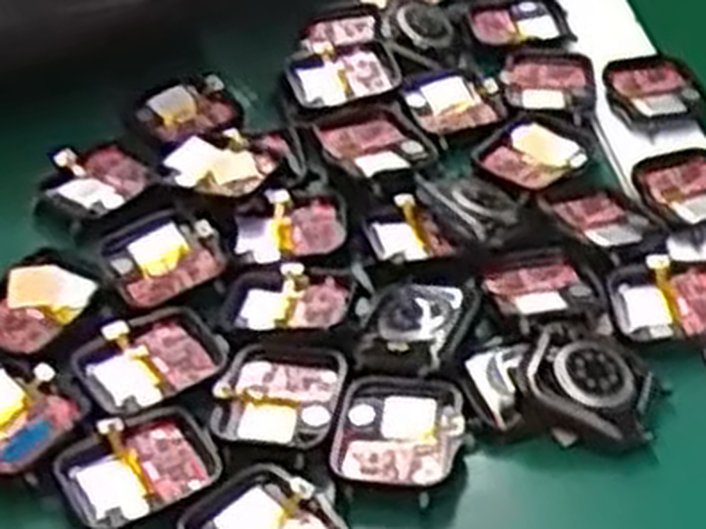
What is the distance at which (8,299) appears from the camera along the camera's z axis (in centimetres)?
47.4

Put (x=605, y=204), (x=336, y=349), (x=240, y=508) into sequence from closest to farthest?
1. (x=240, y=508)
2. (x=336, y=349)
3. (x=605, y=204)

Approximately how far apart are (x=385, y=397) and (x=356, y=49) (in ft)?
0.624

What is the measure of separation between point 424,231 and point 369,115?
6.6cm

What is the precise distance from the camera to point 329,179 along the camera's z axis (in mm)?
509

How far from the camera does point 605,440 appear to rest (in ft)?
1.350

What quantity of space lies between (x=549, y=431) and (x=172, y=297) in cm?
13.5

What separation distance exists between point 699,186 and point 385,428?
0.163 m

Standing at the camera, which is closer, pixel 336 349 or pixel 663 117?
pixel 336 349

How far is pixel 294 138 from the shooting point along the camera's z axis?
0.521 meters

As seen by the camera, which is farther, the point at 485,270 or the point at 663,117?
the point at 663,117

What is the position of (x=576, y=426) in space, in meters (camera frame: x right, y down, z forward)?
(0.068, 0.050, 0.414)

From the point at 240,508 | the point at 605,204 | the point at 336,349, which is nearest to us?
the point at 240,508

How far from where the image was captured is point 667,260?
466 millimetres

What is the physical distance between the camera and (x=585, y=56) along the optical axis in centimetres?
56.9

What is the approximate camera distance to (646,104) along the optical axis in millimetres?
542

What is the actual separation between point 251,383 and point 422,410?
2.17 inches

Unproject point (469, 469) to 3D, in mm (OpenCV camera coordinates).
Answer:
(36, 63, 418)

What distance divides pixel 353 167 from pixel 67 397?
134 mm

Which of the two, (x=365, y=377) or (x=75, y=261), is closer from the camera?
(x=365, y=377)

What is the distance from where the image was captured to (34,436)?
42.1cm

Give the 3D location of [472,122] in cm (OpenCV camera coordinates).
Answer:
(4.8, -5.7, 54.2)

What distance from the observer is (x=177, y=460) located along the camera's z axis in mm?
415
